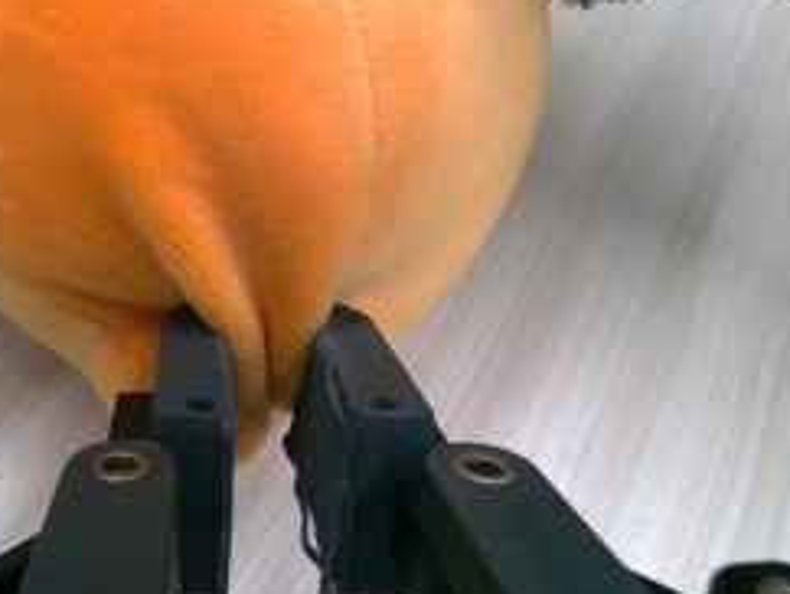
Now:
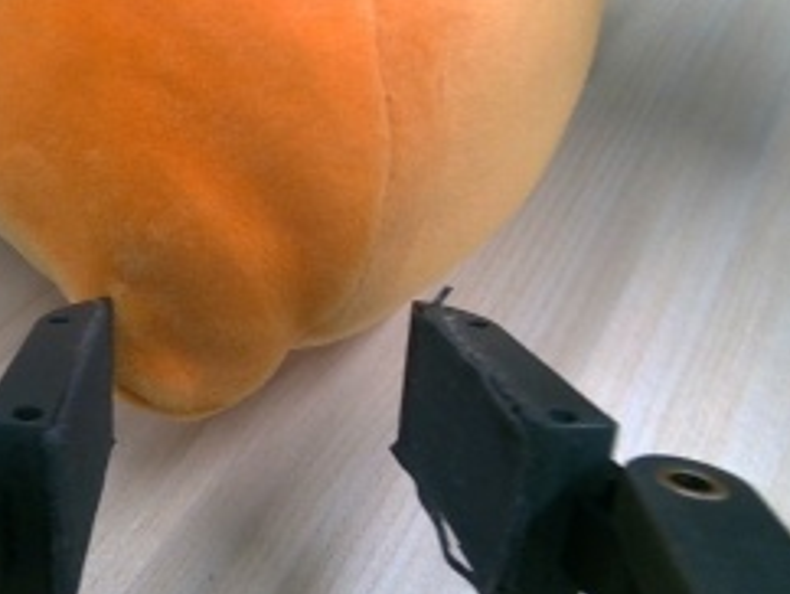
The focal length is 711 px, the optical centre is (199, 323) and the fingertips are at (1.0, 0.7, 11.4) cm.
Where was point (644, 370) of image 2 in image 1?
[563, 414]
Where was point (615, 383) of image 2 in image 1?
[536, 427]
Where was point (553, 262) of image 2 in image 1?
[484, 305]
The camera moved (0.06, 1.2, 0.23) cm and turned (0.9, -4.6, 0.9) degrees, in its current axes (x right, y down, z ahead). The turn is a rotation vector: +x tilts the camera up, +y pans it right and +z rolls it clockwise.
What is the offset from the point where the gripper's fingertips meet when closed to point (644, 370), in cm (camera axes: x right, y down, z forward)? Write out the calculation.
Match in image 1: (563, 414)
Lens distortion: small
With the camera's turn undone = (563, 414) rotated by (-0.9, 4.6, -0.9) degrees = (641, 423)
Shift in y = 423 - 370 = 53 px
Pixels from centre = 423 - 323 = 100 px
Depth = (focal length × move down - pixels from centre × move ahead) / shift = (711 × 1.2 - 100 × 0.23) / 53 = (853.2 - 23) / 53 = 830.2 / 53 = 15.7 cm
Right of the camera = (x - centre x) × depth / focal length = (644 - 199) × 15.7 / 711 = 9.8 cm
Down from the camera = (y - centre y) × depth / focal length = (370 - 323) × 15.7 / 711 = 1.0 cm
Offset = (right, down, depth) - fingertips = (9.8, 1.0, 15.7) - (1.0, 0.7, 11.4) = (8.8, 0.3, 4.3) cm
Is that point where the fingertips would close? no
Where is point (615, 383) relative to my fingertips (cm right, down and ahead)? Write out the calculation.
Match in image 1: (536, 427)
Lens distortion: small
With the camera's turn undone = (536, 427) rotated by (-0.9, 4.6, -0.9) degrees = (612, 437)
Shift in y = 437 - 383 = 54 px
Pixels from centre = 437 - 323 = 114 px
Depth = (focal length × move down - pixels from centre × move ahead) / shift = (711 × 1.2 - 114 × 0.23) / 54 = (853.2 - 26.22) / 54 = 826.98 / 54 = 15.3 cm
Right of the camera = (x - centre x) × depth / focal length = (615 - 199) × 15.3 / 711 = 9.0 cm
Down from the camera = (y - centre y) × depth / focal length = (383 - 323) × 15.3 / 711 = 1.3 cm
Offset = (right, down, depth) - fingertips = (9.0, 1.3, 15.3) - (1.0, 0.7, 11.4) = (8.0, 0.6, 3.9) cm
Is that point where the fingertips would close? no
